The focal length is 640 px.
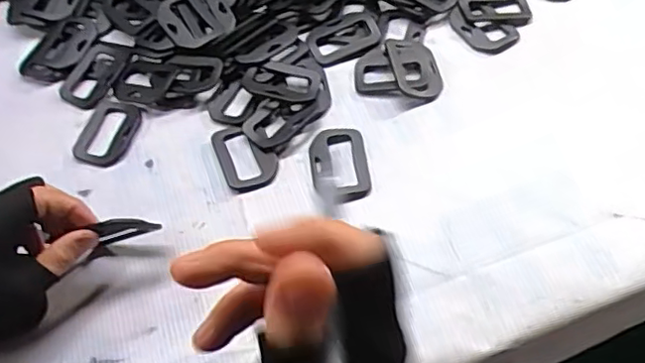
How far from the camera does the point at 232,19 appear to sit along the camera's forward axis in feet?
1.770

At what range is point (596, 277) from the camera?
41.6 centimetres

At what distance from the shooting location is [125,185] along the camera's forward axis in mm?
488

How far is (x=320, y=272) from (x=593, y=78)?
405mm

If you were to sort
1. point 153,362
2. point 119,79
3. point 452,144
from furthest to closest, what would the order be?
point 119,79 → point 452,144 → point 153,362

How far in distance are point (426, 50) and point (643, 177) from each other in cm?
19.5

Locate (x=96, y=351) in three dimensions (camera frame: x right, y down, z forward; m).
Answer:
(-0.147, 0.111, 0.414)

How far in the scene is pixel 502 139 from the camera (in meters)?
0.489

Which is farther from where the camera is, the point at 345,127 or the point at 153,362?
the point at 345,127

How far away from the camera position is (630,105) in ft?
1.640

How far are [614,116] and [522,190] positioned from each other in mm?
104

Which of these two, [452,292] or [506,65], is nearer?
[452,292]

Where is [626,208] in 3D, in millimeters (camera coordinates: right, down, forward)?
(214, 19, 447)

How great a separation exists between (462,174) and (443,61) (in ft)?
0.370

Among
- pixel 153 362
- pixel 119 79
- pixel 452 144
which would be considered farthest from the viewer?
pixel 119 79

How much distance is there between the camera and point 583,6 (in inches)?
21.97

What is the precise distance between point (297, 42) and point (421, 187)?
0.565ft

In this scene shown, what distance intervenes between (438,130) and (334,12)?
0.151m

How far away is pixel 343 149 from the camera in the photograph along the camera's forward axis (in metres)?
0.492

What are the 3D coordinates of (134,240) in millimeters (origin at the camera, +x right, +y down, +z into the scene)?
(-134, 42, 454)

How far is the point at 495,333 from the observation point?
40.2 cm

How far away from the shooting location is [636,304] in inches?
16.65
